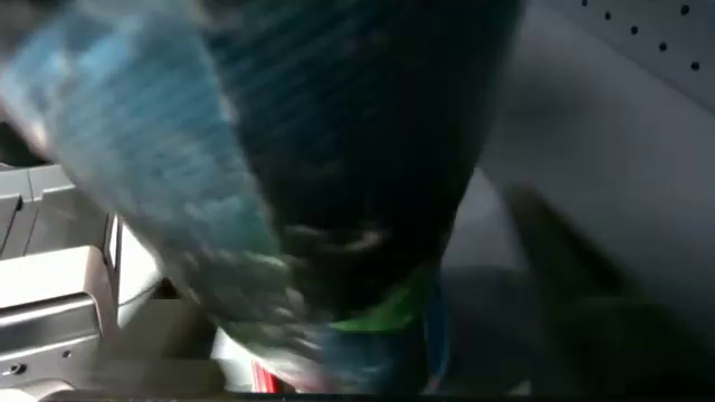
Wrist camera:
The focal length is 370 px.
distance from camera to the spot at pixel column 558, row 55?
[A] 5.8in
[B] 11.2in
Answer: [B] 11.2in
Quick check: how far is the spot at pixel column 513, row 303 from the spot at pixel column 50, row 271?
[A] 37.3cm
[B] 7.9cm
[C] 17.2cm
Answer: [A] 37.3cm
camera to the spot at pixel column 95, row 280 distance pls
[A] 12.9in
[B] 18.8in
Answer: [A] 12.9in
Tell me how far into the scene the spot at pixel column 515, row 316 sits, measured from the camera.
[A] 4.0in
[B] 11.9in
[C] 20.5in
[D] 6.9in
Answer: [D] 6.9in
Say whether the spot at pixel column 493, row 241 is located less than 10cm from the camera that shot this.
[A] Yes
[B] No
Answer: [B] No
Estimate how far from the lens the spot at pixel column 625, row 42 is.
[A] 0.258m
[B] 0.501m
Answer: [A] 0.258m
